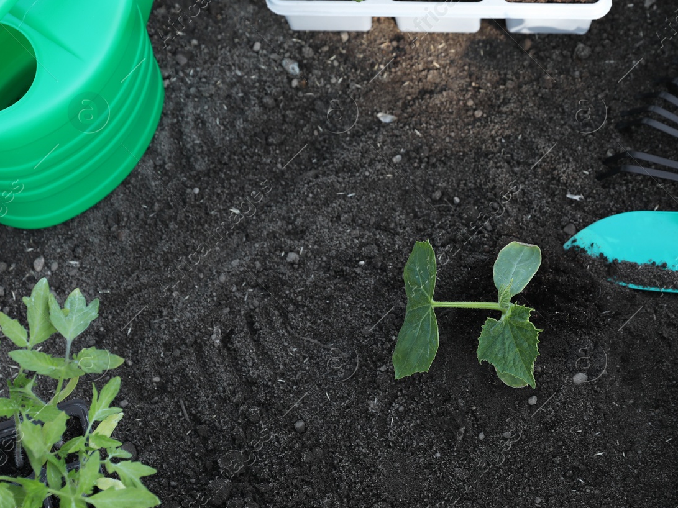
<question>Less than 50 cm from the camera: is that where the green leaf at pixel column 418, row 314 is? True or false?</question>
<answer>false</answer>
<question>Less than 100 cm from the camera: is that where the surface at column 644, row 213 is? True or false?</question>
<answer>true</answer>
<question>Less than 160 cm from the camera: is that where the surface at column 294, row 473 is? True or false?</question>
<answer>true</answer>
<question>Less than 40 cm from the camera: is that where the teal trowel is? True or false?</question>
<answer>false</answer>
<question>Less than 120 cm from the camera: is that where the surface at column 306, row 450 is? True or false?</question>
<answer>true</answer>
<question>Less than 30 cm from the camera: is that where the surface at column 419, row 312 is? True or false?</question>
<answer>false</answer>
